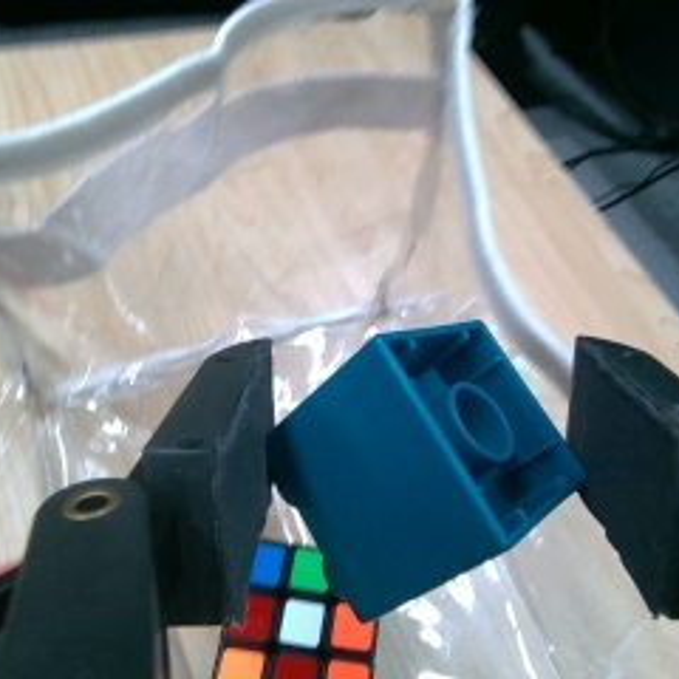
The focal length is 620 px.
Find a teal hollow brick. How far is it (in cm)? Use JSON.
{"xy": [425, 465], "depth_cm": 7.0}
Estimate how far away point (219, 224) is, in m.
0.385
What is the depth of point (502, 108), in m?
0.496
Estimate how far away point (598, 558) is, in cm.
31.3
